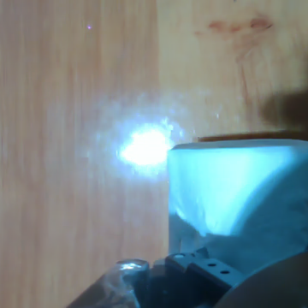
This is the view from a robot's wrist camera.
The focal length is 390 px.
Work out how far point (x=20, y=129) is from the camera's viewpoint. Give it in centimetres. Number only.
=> 33.4
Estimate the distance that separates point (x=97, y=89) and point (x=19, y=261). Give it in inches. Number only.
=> 6.3
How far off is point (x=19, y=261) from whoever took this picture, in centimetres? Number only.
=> 33.8
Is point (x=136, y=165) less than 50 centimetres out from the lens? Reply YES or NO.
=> YES
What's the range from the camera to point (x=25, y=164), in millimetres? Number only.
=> 334
